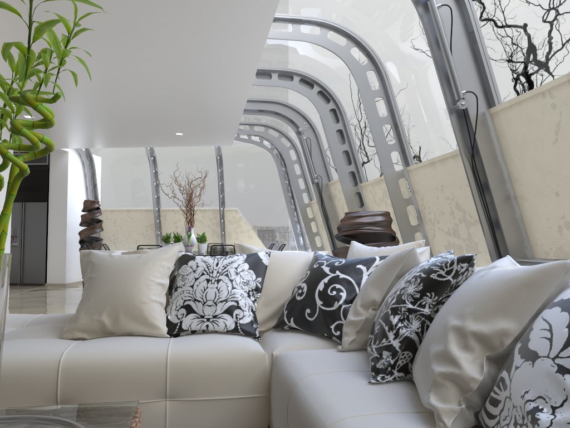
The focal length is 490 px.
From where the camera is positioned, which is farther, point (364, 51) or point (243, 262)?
point (364, 51)

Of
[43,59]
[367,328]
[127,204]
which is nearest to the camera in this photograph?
[43,59]

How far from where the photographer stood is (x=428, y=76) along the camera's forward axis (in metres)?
4.38

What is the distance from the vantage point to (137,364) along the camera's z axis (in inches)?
86.5

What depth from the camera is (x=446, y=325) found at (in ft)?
4.64

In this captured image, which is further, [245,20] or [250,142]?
[250,142]

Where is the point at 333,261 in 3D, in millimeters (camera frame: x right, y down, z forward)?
(264, 258, 2676)

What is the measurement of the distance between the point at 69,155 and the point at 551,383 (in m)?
11.2

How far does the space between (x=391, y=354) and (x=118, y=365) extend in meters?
1.22

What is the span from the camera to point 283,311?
2685 millimetres

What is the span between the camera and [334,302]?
96.6 inches

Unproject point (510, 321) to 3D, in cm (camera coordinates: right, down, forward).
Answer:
(59, 28, 128)

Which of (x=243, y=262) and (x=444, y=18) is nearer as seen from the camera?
(x=243, y=262)

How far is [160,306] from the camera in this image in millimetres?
2602

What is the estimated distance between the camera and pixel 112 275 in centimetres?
262

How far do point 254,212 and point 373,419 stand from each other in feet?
33.8

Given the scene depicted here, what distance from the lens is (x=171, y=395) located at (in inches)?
86.9

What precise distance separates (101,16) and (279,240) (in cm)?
795

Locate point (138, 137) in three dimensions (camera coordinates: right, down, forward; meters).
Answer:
(-2.75, -1.43, 9.29)

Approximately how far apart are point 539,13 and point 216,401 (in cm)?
286

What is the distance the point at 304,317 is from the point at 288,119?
6.01 metres

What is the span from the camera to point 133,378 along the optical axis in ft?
7.14

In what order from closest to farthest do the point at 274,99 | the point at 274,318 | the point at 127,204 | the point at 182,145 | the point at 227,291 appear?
the point at 227,291, the point at 274,318, the point at 274,99, the point at 182,145, the point at 127,204
